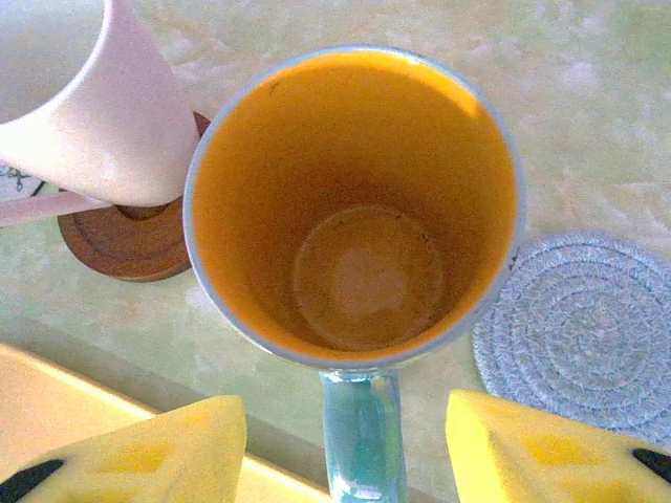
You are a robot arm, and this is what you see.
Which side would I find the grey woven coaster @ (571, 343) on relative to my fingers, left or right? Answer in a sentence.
Horizontally, the grey woven coaster is offset from the gripper to the right.

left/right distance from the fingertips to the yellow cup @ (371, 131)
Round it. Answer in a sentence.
The left-right offset of the yellow cup with respect to the end effector is 1 centimetre to the right.

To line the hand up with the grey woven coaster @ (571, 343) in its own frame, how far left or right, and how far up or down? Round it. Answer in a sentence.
The alignment correction needed for the grey woven coaster @ (571, 343) in the gripper's own frame is 11 centimetres to the right and 5 centimetres down.

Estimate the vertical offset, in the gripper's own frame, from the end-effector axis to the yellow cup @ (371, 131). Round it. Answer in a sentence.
The gripper's vertical error to the yellow cup @ (371, 131), expressed in its own frame, is 5 centimetres up.

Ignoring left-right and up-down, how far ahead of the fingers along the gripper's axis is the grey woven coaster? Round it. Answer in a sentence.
Moving straight along its axis, the tool tip reaches the level of the grey woven coaster after 9 centimetres.

